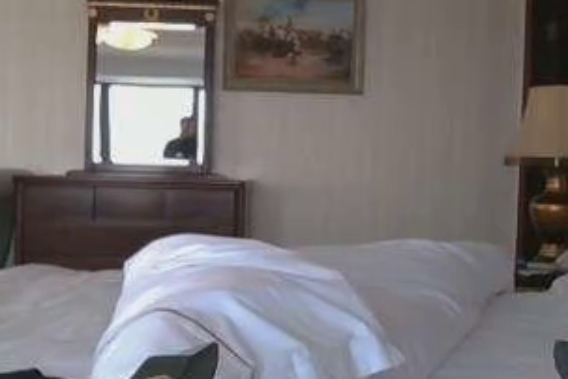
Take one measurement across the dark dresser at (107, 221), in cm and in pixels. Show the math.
True size ≈ 108.9 cm
Edges: (17, 221), (244, 221)
Apparent size = 244 - 17 = 227 px
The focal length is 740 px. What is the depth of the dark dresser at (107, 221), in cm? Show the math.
Depth = focal length × true size / apparent size = 740 × 108.9 / 227 = 355.0 cm
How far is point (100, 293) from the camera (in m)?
1.779
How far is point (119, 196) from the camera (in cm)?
357.4
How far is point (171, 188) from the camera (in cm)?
358.8
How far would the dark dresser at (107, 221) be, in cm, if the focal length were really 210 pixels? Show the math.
Depth = focal length × true size / apparent size = 210 × 108.9 / 227 = 100.7 cm
